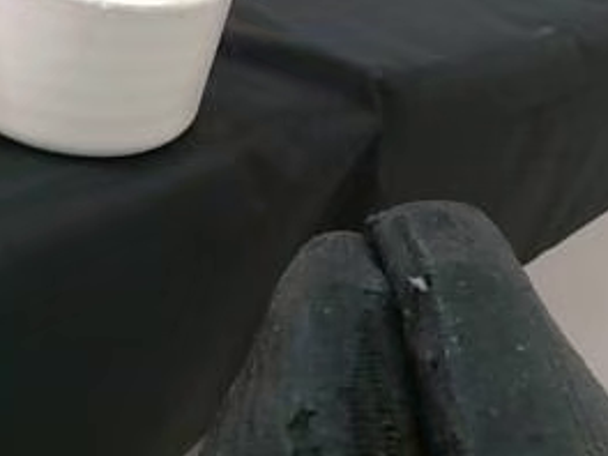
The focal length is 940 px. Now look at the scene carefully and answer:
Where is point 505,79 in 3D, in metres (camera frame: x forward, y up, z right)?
(0.328, 0.053, 0.072)

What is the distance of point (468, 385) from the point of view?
6.6cm

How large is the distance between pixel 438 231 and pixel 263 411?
1.03 inches

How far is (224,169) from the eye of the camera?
0.226 metres

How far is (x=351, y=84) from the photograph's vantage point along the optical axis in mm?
274

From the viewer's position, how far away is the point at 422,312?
73 mm

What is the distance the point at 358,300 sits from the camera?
0.075 metres

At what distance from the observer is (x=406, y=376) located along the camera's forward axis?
2.73 inches

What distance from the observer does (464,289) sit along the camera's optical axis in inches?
2.91

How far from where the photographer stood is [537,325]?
0.238ft

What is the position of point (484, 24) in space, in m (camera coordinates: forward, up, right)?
(0.342, 0.076, 0.068)

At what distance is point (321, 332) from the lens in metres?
0.071

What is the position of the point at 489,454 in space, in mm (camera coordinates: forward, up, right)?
(62, -15, 12)
